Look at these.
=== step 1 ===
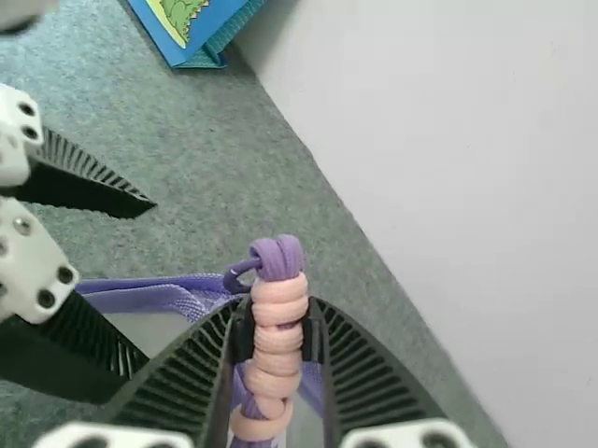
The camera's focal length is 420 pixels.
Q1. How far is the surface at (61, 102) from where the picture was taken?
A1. 0.43m

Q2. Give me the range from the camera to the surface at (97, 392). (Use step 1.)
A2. 0.13m

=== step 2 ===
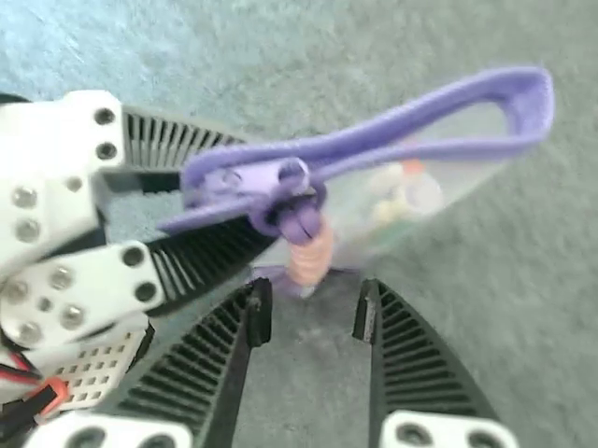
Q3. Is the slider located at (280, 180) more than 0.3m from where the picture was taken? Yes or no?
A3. no

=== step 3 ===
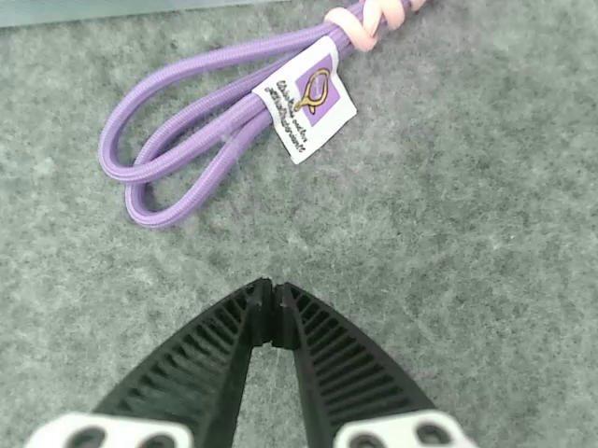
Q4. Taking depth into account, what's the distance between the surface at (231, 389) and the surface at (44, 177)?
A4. 0.10m

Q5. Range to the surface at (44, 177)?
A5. 0.13m

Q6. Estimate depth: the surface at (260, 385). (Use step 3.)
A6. 0.13m

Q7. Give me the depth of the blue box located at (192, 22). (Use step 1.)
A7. 0.51m

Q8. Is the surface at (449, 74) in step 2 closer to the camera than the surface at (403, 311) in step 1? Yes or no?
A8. yes

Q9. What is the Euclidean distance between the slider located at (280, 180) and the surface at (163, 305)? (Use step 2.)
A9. 0.05m

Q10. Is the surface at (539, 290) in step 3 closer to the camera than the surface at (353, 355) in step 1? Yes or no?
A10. no

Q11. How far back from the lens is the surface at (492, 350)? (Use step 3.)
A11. 0.14m

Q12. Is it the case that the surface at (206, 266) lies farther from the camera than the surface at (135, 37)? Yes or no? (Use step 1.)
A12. no

